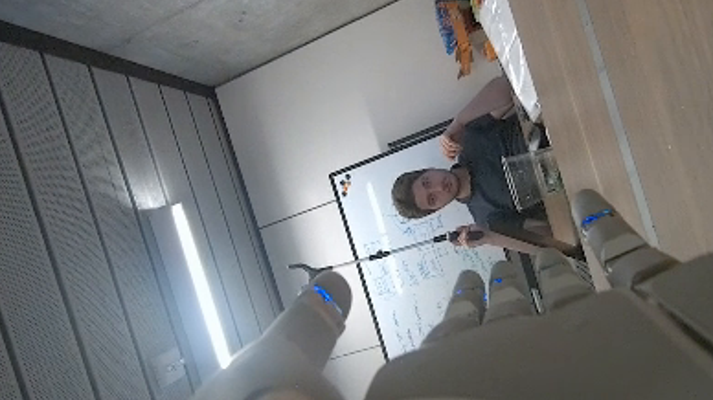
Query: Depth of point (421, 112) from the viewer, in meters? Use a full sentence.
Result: The camera sees point (421, 112) at a depth of 2.36 metres.
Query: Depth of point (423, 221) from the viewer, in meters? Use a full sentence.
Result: The camera sees point (423, 221) at a depth of 2.14 metres.
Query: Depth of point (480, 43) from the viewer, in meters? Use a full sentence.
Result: The camera sees point (480, 43) at a depth of 2.08 metres.
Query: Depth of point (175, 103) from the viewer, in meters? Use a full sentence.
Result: The camera sees point (175, 103) at a depth of 2.36 metres.
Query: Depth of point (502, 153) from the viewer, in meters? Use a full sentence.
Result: The camera sees point (502, 153) at a depth of 1.53 metres.
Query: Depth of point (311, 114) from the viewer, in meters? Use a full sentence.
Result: The camera sees point (311, 114) at a depth of 2.55 metres.
